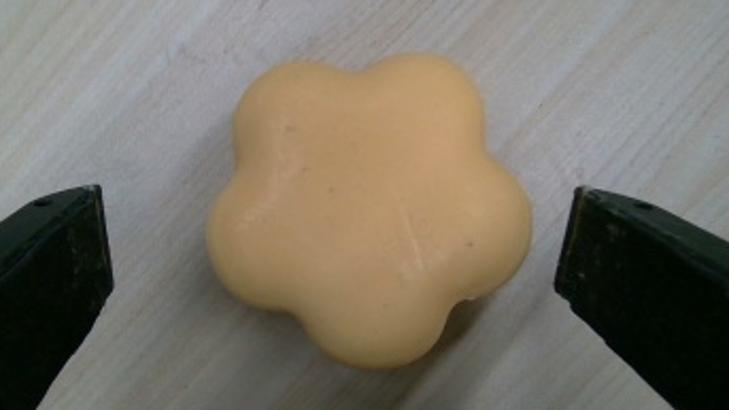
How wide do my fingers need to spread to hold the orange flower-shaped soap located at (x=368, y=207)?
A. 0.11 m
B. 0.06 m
B.

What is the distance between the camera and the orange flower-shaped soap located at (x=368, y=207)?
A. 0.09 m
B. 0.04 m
A.

